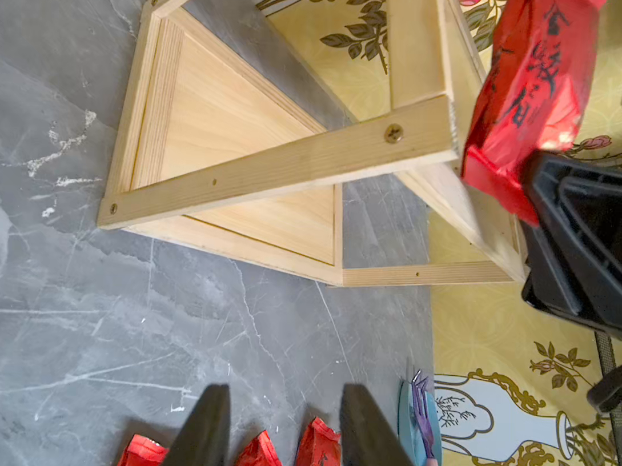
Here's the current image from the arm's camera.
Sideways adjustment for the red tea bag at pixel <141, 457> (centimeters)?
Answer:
left: 9.0cm
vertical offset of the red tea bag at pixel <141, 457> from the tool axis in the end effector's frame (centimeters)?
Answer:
down: 17.2cm
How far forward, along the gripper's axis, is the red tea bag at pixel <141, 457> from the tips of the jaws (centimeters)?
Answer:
8.7cm
